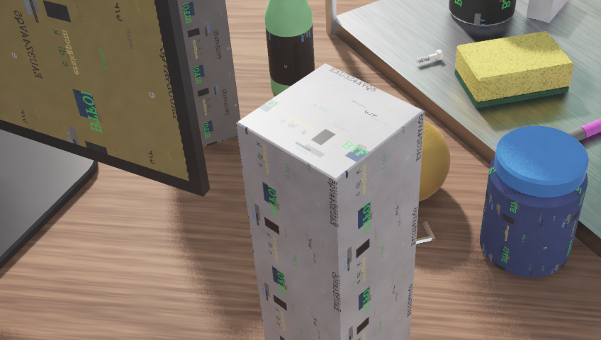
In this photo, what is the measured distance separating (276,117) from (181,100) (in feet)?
0.280

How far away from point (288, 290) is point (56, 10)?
0.212m

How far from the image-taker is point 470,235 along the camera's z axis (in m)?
0.624

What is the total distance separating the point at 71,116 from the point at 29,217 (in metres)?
0.150

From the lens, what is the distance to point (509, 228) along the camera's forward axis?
22.04 inches

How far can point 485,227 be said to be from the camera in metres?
0.589

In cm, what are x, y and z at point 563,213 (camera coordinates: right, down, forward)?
(17.6, 2.9, 54.3)

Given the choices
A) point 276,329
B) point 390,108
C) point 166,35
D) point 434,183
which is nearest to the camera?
point 390,108

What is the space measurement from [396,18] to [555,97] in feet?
0.626

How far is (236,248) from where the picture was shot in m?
0.626

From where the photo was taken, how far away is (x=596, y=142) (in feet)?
2.203

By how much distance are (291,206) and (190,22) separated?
0.877 ft

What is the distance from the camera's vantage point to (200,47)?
65.3 centimetres

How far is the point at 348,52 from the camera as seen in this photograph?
818mm

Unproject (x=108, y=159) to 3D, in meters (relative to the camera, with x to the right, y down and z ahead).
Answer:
(-0.129, -0.007, 0.549)

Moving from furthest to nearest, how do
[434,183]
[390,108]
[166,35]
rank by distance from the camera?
[434,183], [166,35], [390,108]

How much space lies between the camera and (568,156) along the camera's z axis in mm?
542

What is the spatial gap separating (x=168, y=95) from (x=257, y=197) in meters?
0.088

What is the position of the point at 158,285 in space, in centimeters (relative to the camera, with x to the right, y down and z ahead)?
(-10.5, 8.6, 60.3)

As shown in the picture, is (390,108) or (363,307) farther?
(363,307)

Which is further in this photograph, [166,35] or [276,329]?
[276,329]

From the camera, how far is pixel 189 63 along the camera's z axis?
2.158 feet

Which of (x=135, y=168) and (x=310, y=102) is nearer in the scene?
(x=310, y=102)
